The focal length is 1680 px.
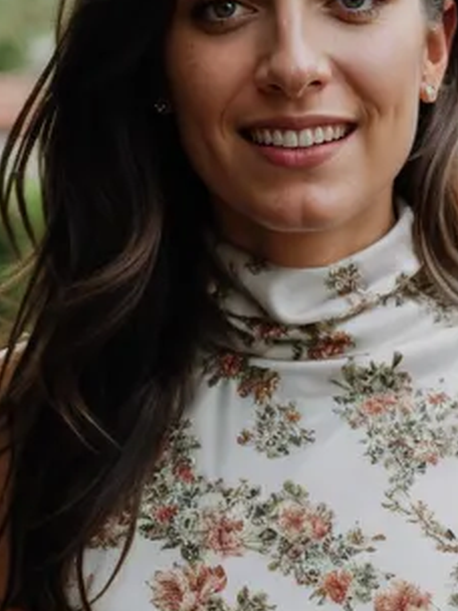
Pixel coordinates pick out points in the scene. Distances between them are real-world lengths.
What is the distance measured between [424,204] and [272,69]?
0.37m

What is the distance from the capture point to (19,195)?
2.30 metres

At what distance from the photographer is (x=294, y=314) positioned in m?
2.01

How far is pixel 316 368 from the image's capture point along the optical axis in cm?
200

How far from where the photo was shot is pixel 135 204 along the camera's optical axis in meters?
2.07

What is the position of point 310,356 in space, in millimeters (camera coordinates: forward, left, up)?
(2020, -98, -62)

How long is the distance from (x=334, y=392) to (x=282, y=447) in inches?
3.8

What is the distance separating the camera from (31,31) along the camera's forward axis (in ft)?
143

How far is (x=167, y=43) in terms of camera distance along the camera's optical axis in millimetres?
1931

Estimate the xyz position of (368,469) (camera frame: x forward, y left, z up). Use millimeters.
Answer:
(1913, -160, -187)

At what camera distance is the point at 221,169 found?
189 cm

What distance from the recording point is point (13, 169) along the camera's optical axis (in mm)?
2244

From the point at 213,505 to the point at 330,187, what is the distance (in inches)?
15.1

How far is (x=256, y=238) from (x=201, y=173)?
0.47ft

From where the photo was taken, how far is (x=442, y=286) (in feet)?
6.69

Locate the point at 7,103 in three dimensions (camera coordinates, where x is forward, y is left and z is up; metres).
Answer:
(49.54, 6.54, 5.95)

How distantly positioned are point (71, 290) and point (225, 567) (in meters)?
0.40

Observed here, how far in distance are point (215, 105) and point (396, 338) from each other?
37 centimetres

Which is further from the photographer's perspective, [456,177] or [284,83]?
[456,177]
